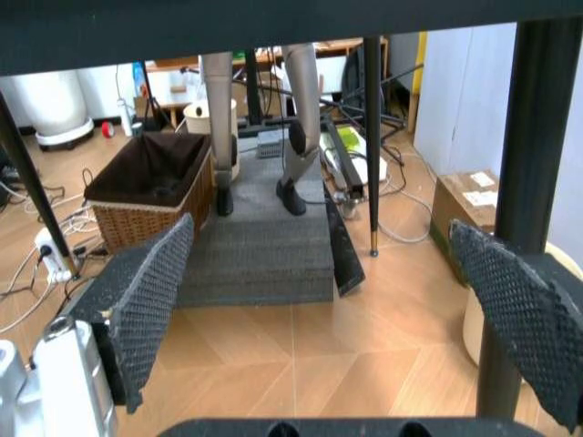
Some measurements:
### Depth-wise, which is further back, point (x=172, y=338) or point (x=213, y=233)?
Point (x=213, y=233)

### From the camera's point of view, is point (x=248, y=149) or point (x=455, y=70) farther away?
Point (x=248, y=149)

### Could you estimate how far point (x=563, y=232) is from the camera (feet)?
Around 3 feet

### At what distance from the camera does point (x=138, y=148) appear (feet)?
Around 4 feet

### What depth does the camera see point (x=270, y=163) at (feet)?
Around 5 feet

